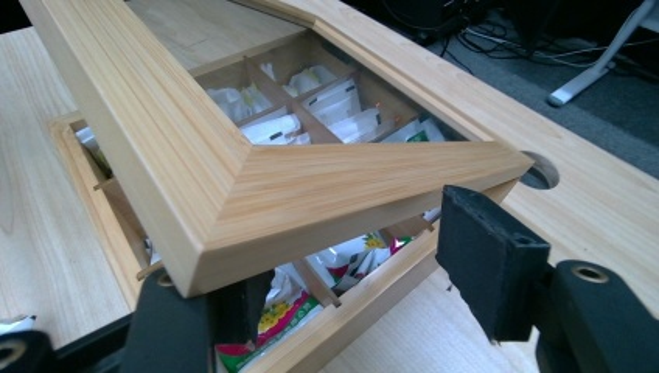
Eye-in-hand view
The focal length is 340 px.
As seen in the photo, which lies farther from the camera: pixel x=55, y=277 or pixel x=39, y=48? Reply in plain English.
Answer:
Pixel x=39, y=48 is the farther one.
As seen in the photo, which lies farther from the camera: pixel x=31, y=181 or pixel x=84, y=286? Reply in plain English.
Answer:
Pixel x=31, y=181 is the farther one.
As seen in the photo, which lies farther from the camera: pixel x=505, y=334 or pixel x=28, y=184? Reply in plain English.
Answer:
Pixel x=28, y=184 is the farther one.
